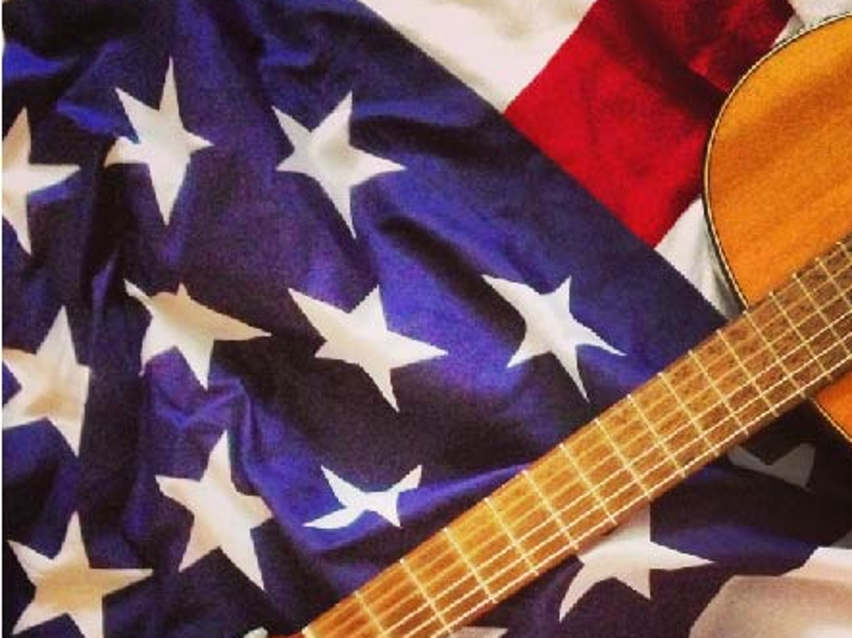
- The white star at pixel [158, 143] — how long is it? Use centimetres. Leave out the unit.
= 10.1
- What distance separates the white star at pixel [158, 143] from the fretboard at pixel [641, 450]? Use centimetres. Leave out the unit.
= 36.7
- Estimate the camera's range to the white star at pixel [158, 143]. Use centimetres. Leave out the unit.
= 102.8
